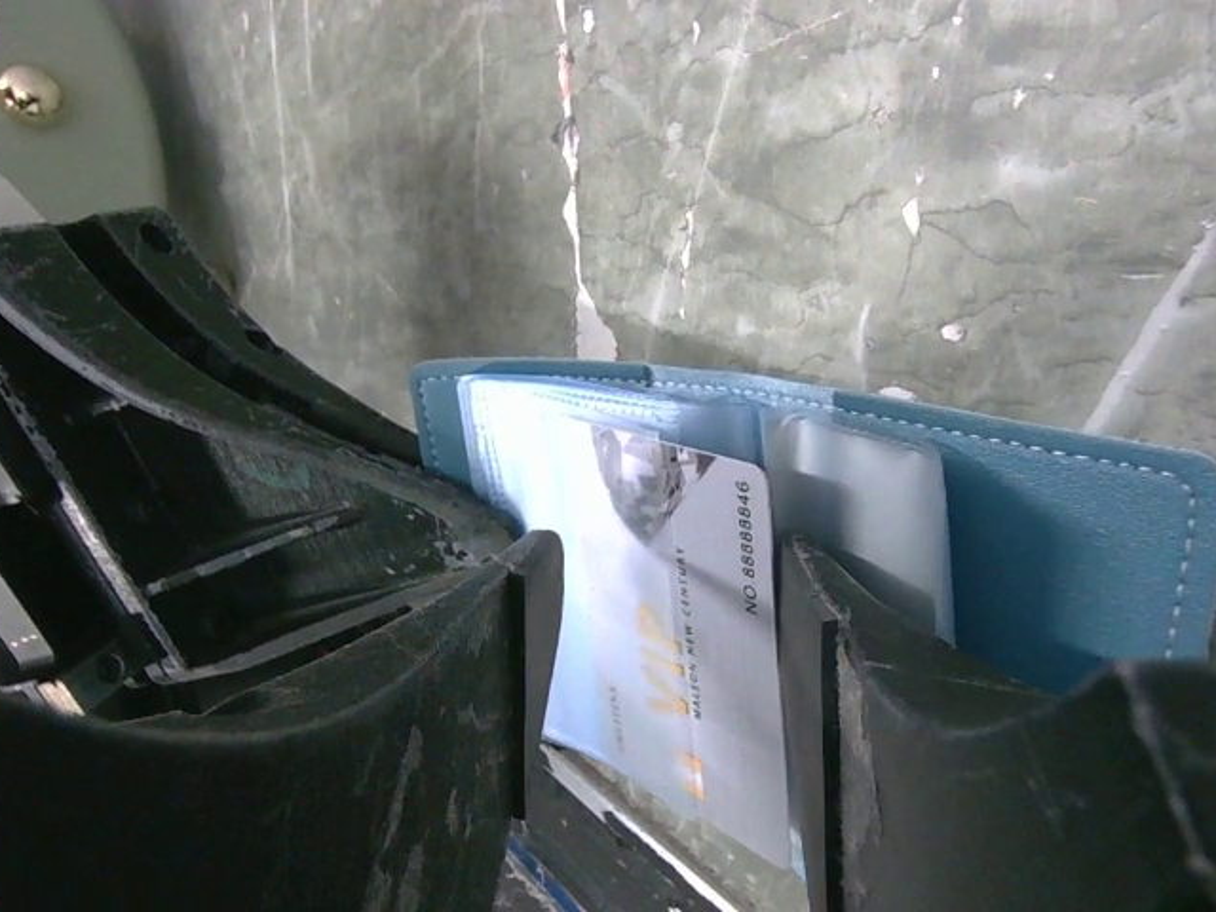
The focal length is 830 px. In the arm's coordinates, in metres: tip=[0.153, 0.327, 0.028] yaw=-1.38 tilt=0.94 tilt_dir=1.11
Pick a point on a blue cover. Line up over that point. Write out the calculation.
Blue cover: at (1091, 517)
Spot straight below the gripper: (680, 550)
Error right in the image ≈ 0.065 m
Error up in the image ≈ 0.023 m
Image right, in the arm's axes = (cos(yaw), sin(yaw)) = (cos(-1.38), sin(-1.38)) = (0.190, -0.982)
Image up, in the arm's axes = (-sin(yaw), cos(yaw)) = (0.982, 0.190)
Move = error right × image right + error up × image up = 0.065 × (0.190, -0.982) + 0.023 × (0.982, 0.190) = (0.035, -0.059) m
Goal = tip + move = (0.153, 0.327) + (0.035, -0.059) = (0.188, 0.268) m
Length of the move = √(0.035² + (-0.059)²) = 0.069 m
Lined up before the move (within 0.02 m)? 0.069 ≥ 0.02, so no
